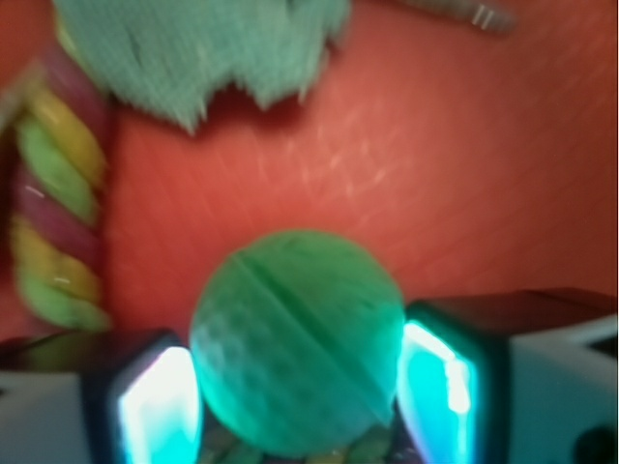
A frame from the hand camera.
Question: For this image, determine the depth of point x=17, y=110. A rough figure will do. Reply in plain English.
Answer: I'd estimate 71 mm.

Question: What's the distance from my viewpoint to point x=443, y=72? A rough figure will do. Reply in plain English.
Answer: About 82 mm.

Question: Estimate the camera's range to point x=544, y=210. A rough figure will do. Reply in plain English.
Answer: Point x=544, y=210 sits about 82 mm away.

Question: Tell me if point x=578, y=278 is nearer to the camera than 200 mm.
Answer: Yes

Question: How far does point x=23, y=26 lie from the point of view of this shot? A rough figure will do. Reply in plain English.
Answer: Estimated at 81 mm.

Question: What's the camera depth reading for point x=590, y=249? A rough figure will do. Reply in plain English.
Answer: 82 mm.

